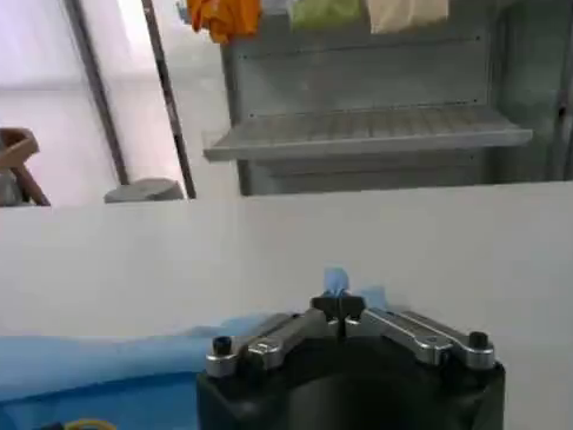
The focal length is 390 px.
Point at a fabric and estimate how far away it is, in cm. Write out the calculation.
Pixel: (225, 14)
Endpoints: (192, 20), (258, 20)
Span in the image = 258 - 192 = 66 px
Physical span ≈ 17.1 cm
Depth = focal length * physical span / span in the image = 390 * 17.1 / 66 = 101.0 cm
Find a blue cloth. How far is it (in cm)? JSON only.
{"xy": [26, 382], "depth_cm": 26.8}
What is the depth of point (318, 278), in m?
0.37
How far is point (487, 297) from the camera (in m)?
0.33
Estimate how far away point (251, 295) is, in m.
0.36
